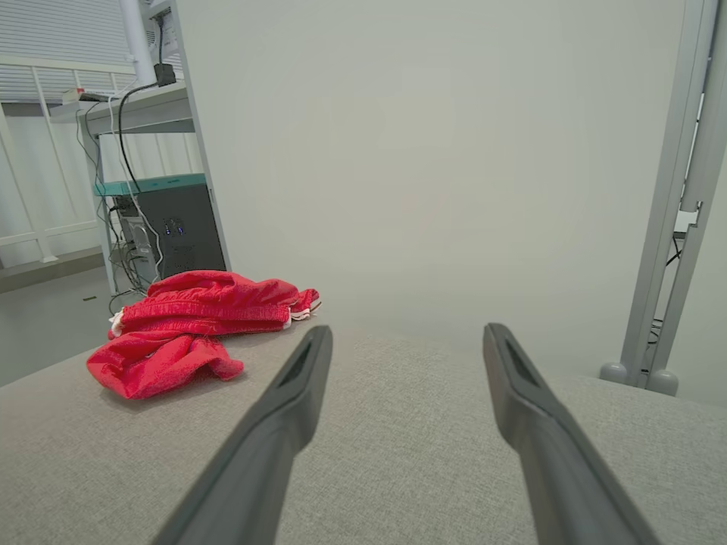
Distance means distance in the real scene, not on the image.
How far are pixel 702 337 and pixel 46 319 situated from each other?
7.356 feet

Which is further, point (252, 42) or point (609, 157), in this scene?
point (252, 42)

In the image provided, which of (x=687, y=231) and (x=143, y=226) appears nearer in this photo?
(x=687, y=231)

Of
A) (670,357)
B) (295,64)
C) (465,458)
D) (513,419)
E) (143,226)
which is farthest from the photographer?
(143,226)

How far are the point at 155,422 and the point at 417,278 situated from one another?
0.498m

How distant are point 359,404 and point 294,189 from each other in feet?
2.036

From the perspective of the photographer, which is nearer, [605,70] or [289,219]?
[605,70]

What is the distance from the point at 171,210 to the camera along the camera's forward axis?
1.571m

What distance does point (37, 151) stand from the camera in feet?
6.029

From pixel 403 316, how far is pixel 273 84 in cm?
54.7

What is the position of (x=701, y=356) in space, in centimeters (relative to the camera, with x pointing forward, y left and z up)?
(48.3, -48.1, -12.1)

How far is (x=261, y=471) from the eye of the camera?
67mm

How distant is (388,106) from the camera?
0.648m

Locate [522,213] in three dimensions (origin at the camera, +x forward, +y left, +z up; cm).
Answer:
(56.7, -24.9, 9.3)

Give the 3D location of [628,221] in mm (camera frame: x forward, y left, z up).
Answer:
(485, -367, 71)

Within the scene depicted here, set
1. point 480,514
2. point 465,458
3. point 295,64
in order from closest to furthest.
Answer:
point 480,514 → point 465,458 → point 295,64

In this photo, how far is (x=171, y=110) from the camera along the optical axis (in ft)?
3.384

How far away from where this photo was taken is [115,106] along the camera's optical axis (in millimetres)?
1194

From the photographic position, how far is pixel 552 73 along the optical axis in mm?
487

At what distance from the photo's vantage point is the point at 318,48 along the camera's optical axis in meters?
0.695

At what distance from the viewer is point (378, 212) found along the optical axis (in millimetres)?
730

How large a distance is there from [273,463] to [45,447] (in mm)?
346

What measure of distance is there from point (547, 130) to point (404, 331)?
45.8cm
